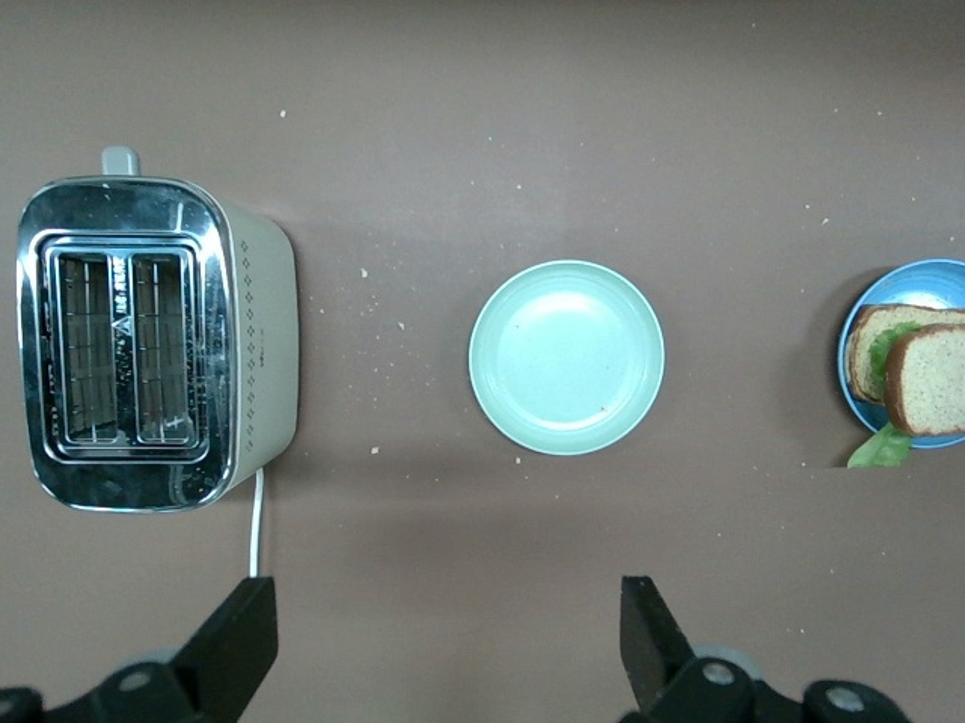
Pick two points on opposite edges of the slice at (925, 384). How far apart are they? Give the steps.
True span ≈ 10.4 cm
Edge pixels: (925, 327), (925, 436)
Apparent span = 436 - 327 = 109 px
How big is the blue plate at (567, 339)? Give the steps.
True span ≈ 19.9 cm
Edge pixels: (469, 357), (664, 357)
Apparent span = 664 - 469 = 195 px
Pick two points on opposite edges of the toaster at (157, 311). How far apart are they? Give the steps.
True span ≈ 24.0 cm
Edge pixels: (153, 178), (164, 509)
Apparent span = √((164 - 153)² + (509 - 178)²) = 331 px
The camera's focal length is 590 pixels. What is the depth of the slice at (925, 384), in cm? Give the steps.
Depth = focal length × true span / apparent span = 590 × 10.4 / 109 = 56.3 cm
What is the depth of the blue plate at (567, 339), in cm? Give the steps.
Depth = focal length × true span / apparent span = 590 × 19.9 / 195 = 60.2 cm
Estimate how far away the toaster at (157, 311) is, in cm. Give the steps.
Depth = focal length × true span / apparent span = 590 × 24.0 / 331 = 42.8 cm
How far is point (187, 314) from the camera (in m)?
0.42
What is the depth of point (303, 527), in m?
0.62
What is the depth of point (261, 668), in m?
0.14
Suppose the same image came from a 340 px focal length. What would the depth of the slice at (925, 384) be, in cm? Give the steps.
Depth = focal length × true span / apparent span = 340 × 10.4 / 109 = 32.4 cm
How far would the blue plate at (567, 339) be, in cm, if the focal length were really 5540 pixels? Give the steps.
Depth = focal length × true span / apparent span = 5540 × 19.9 / 195 = 565.4 cm
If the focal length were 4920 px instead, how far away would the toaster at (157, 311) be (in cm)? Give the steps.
Depth = focal length × true span / apparent span = 4920 × 24.0 / 331 = 356.7 cm
